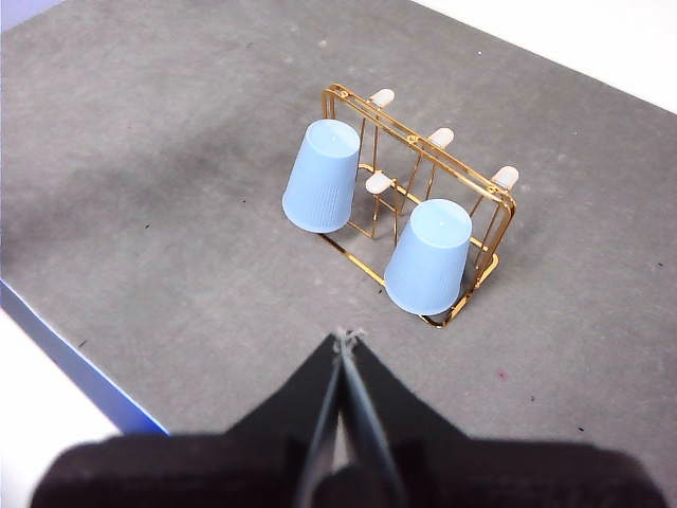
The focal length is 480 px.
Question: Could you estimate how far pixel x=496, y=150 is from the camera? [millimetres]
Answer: 671 millimetres

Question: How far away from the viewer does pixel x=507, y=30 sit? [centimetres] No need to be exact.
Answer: 79 centimetres

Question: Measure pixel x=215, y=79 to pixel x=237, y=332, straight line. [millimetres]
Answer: 415 millimetres

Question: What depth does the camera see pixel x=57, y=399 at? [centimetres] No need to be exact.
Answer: 48 centimetres

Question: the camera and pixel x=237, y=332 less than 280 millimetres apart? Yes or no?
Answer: No

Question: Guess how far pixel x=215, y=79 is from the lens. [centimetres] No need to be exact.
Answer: 73 centimetres

